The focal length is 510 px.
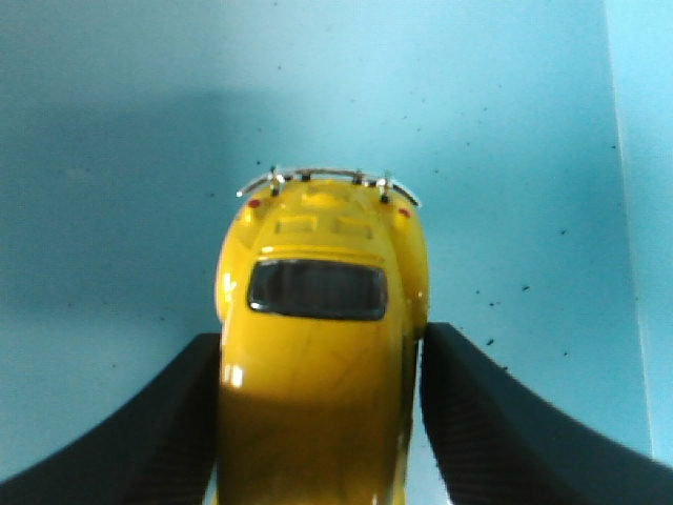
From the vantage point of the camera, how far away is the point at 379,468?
0.289ft

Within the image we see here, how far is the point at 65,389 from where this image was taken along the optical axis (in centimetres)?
16.9

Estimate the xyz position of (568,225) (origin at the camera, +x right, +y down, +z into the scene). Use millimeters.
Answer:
(75, -1, 168)

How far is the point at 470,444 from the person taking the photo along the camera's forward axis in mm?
87

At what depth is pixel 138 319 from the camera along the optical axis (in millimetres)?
168

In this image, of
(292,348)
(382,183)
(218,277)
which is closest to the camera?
(292,348)

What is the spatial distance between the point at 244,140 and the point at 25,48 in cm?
7.5

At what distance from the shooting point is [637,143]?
0.16 metres

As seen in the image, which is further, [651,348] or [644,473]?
[651,348]

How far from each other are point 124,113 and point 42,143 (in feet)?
0.09

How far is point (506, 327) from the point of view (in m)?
0.17

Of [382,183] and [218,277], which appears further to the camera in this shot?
[382,183]

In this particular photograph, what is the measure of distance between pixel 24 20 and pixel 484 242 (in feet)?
0.54

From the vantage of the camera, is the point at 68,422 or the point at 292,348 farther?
the point at 68,422

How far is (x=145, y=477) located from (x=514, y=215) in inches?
5.31

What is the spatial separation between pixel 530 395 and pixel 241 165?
0.11 meters

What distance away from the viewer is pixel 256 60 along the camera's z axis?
0.17 meters

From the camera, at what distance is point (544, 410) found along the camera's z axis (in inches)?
3.03

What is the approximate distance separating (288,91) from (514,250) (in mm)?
90

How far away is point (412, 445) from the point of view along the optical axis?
171 millimetres

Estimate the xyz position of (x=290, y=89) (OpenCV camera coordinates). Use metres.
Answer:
(-0.015, -0.045, 0.165)

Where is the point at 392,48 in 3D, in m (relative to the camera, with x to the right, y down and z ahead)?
(0.018, -0.058, 0.165)

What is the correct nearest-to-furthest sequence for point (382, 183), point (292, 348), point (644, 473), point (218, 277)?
point (644, 473), point (292, 348), point (218, 277), point (382, 183)
